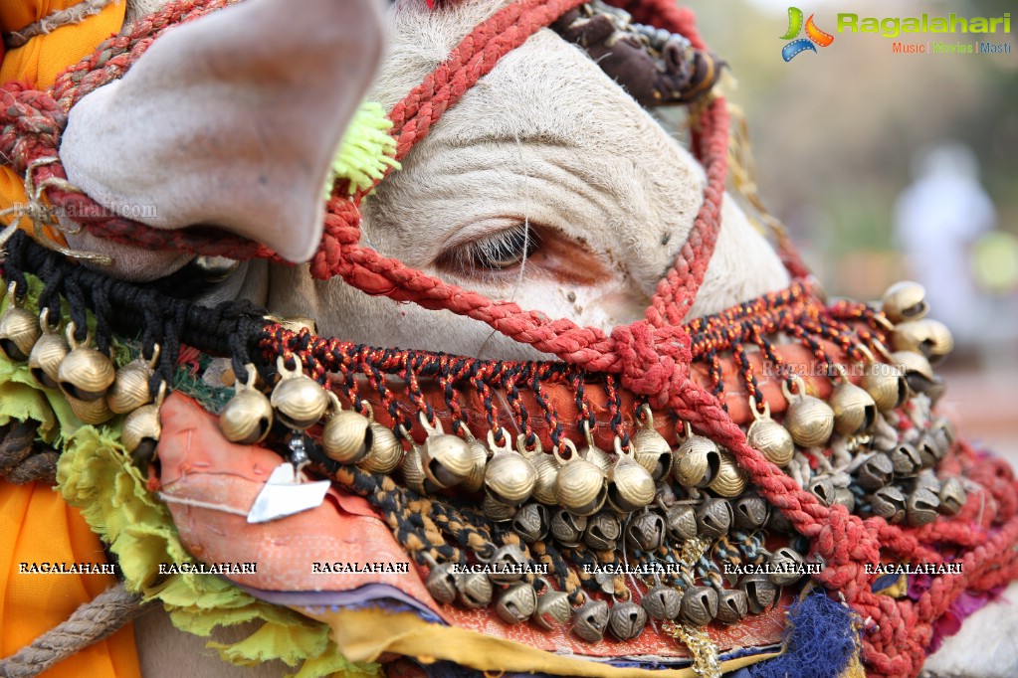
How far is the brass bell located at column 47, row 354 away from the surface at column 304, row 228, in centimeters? 17.9 cm.
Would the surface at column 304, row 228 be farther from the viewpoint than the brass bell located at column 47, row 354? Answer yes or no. No.
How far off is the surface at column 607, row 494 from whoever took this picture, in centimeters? 65.1 cm.
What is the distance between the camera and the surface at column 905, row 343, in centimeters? 74.6 cm.
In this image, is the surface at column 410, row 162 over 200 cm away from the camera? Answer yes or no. No.
